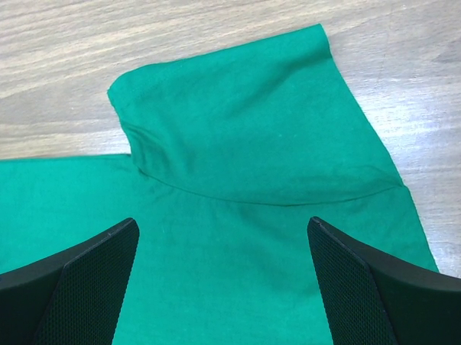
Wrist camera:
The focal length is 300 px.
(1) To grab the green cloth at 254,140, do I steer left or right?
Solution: right
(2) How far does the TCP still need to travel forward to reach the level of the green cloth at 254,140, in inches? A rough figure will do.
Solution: 4 inches
